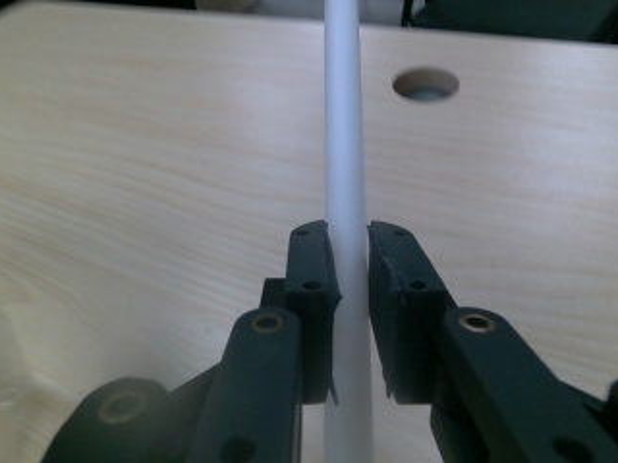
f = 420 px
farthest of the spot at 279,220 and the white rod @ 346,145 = spot at 279,220
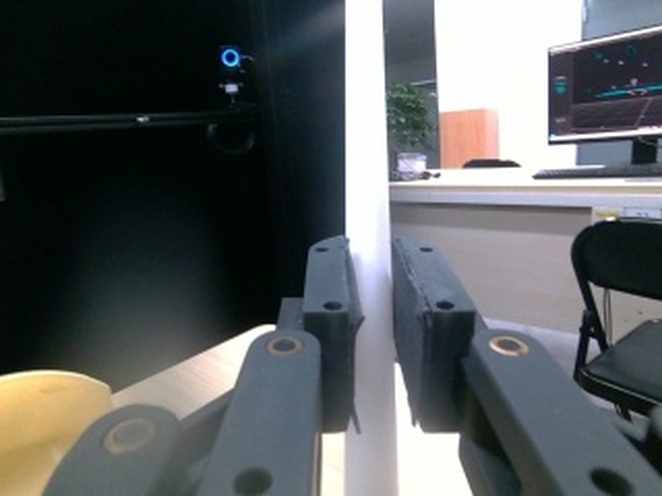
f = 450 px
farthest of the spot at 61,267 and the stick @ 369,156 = spot at 61,267
